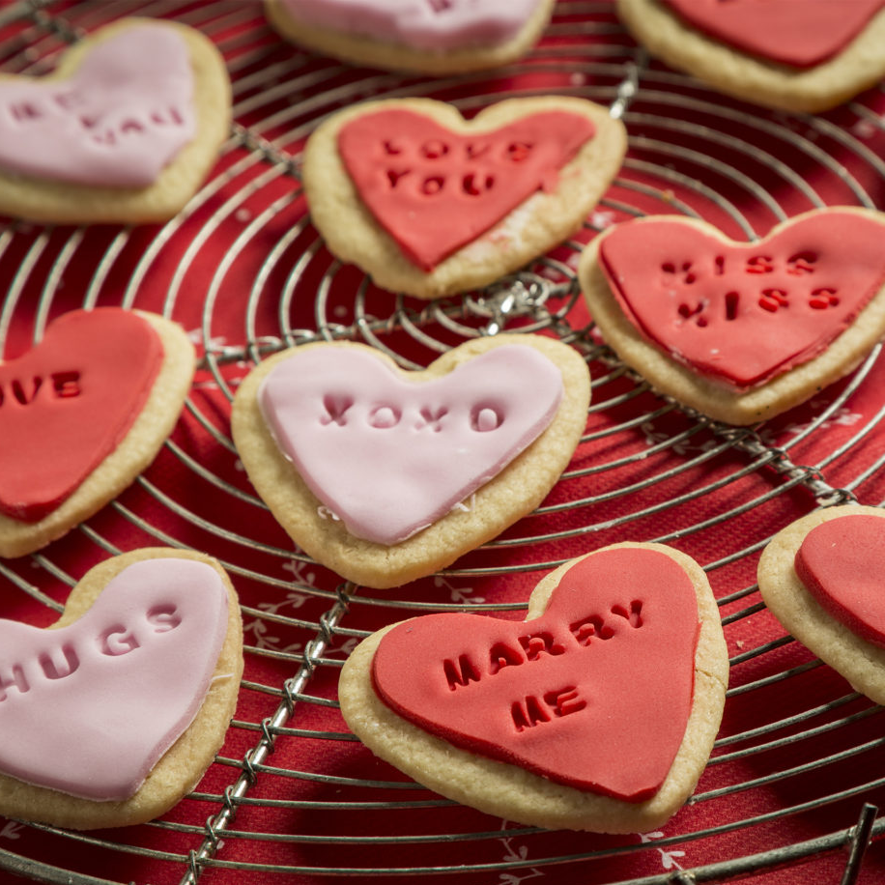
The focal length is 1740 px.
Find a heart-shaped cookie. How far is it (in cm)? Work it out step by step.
Location: (556, 695)
Edges: (351, 727), (725, 668)
Size in pixels = √((725 − 351)² + (727 − 668)²) = 379 px
Physical size ≈ 6.7 cm
Distance from the camera = focal length × physical size ÷ size in pixels = 1740 × 6.7 ÷ 379 = 30.8 cm
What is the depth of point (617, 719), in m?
0.30
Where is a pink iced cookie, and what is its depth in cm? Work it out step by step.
Location: (407, 447)
Edges: (250, 474), (585, 417)
Size in pixels = √((585 − 250)² + (474 − 417)²) = 340 px
Physical size ≈ 6.7 cm
Distance from the camera = focal length × physical size ÷ size in pixels = 1740 × 6.7 ÷ 340 = 34.3 cm
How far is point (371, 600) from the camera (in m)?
0.34
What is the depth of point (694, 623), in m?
0.31
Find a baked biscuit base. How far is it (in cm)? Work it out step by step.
Location: (531, 786)
Edges: (368, 748), (719, 718)
Size in pixels = √((719 − 368)² + (748 − 718)²) = 352 px
Physical size ≈ 6.1 cm
Distance from the camera = focal length × physical size ÷ size in pixels = 1740 × 6.1 ÷ 352 = 30.2 cm
